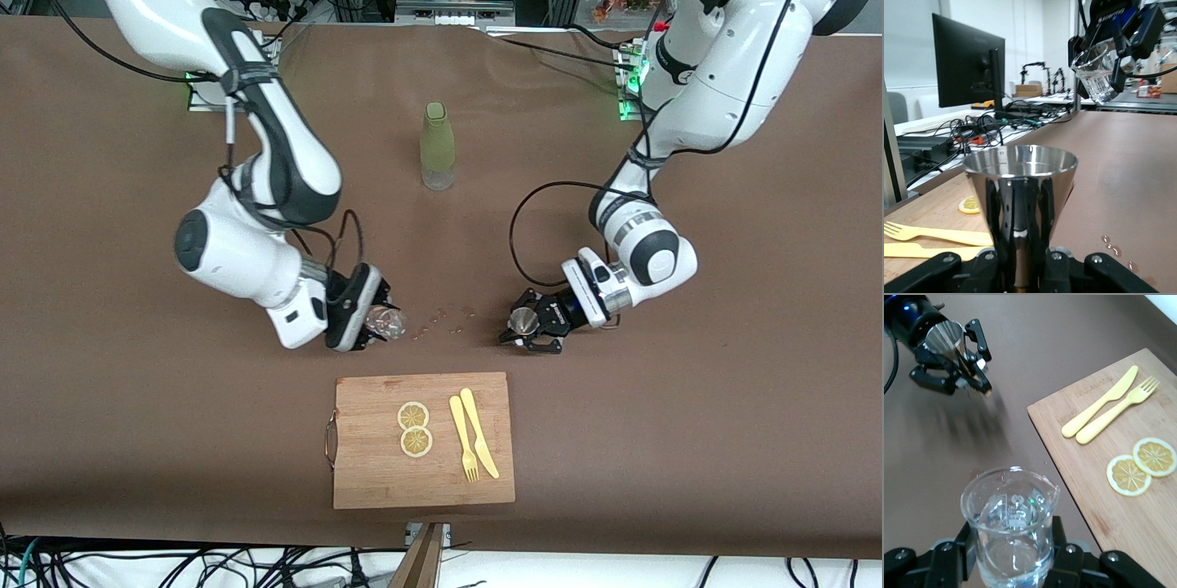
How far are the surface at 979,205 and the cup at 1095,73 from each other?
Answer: 32.8 cm.
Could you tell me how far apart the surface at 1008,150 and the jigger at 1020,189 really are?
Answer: 4.1 cm.
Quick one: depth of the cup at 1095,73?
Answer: 36.4 cm.
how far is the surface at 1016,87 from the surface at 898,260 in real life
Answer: 263.1 cm.
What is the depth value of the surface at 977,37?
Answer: 102.8 cm.
